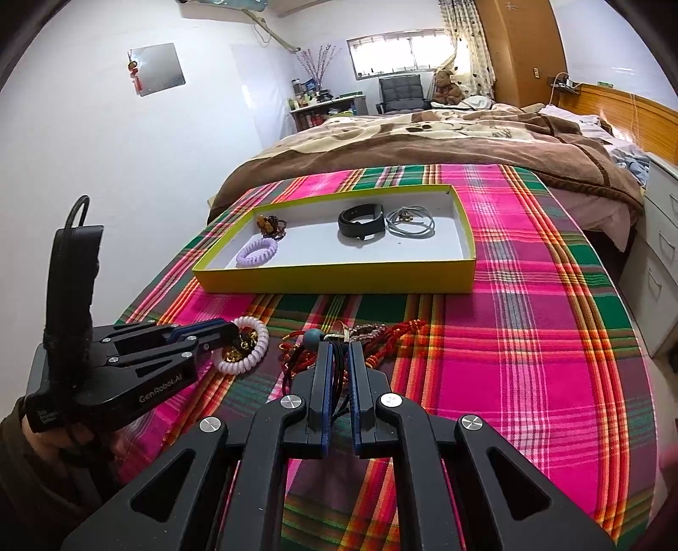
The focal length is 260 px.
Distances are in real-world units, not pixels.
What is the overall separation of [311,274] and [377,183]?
0.265 meters

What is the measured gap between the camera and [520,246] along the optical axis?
210 mm

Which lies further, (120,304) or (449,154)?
(120,304)

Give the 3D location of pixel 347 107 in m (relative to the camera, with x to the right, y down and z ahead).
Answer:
(0.112, -1.899, 2.344)

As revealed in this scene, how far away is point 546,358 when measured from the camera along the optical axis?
127mm

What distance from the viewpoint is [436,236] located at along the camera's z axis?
254mm

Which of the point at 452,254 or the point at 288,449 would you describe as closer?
the point at 288,449

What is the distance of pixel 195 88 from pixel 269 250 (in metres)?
1.901

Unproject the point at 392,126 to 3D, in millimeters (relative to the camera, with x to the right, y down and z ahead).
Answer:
(256, -734, 1040)

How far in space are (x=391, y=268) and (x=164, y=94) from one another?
1870 mm

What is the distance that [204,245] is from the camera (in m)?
0.394

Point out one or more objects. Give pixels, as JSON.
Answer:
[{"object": "teal bead", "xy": [313, 338]}]

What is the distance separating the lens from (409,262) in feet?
0.598

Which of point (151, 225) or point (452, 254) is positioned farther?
point (151, 225)

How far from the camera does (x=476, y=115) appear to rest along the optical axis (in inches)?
40.45

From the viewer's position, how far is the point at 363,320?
7.77 inches

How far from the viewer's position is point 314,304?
223 mm

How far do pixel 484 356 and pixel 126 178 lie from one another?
1650 millimetres
